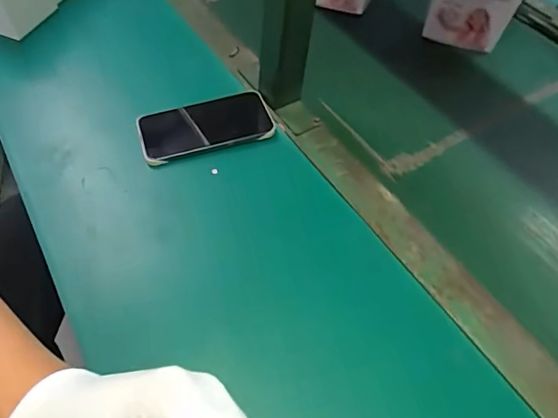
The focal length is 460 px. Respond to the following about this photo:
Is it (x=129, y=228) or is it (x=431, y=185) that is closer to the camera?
(x=129, y=228)

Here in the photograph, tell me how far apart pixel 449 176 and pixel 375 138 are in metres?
0.14

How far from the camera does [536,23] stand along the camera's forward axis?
742 millimetres

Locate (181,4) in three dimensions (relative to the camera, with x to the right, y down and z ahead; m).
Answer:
(-0.163, -0.341, 0.734)

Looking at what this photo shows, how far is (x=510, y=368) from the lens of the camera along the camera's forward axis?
1.463ft

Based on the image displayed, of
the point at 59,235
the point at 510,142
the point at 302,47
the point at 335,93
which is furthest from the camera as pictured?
the point at 335,93

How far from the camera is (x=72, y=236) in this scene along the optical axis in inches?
18.55

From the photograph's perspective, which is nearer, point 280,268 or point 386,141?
point 280,268

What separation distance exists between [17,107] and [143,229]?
0.884 ft

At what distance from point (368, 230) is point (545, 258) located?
17.4 cm

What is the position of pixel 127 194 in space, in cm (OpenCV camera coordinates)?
(-17.1, -1.6, 50.2)

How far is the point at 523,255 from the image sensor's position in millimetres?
508

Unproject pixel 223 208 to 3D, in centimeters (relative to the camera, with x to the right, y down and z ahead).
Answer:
(-6.2, -0.2, 50.0)

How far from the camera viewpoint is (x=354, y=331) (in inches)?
21.01

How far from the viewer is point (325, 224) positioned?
0.50 meters

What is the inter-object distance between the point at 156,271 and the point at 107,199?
0.322 feet

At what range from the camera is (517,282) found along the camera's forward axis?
50.6 centimetres

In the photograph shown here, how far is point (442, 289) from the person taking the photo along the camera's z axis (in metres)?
0.47

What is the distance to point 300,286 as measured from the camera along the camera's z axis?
0.51 m

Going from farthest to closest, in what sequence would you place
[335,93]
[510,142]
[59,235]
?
[335,93], [510,142], [59,235]

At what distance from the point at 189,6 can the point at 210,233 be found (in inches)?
17.37

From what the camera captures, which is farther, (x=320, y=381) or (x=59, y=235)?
(x=320, y=381)

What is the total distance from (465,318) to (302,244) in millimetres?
163
